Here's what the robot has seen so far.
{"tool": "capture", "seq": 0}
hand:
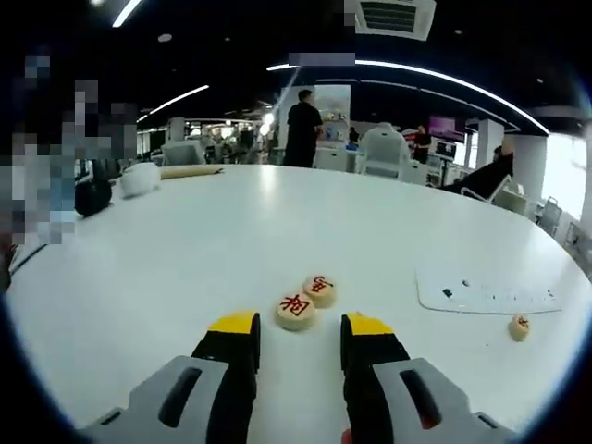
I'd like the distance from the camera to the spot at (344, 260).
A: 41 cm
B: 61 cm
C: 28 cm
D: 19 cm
D
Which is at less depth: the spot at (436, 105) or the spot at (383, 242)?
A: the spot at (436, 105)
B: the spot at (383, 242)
B
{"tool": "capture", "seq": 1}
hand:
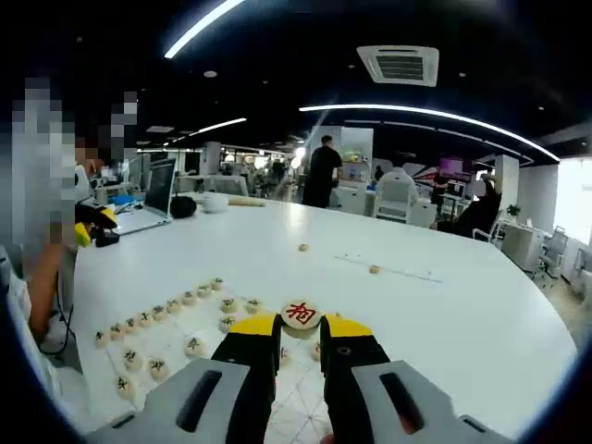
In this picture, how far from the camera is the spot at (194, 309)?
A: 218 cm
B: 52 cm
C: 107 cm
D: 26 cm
D
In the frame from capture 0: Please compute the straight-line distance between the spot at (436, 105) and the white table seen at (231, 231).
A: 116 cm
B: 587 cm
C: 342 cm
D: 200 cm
B
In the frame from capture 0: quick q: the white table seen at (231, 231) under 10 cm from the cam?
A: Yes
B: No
B
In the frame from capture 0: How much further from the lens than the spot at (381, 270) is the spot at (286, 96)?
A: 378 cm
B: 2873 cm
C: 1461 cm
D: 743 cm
A
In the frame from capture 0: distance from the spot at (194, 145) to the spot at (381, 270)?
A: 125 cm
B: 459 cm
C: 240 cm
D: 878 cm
A
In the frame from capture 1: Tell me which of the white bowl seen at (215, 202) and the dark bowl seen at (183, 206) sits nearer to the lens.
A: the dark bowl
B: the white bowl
A
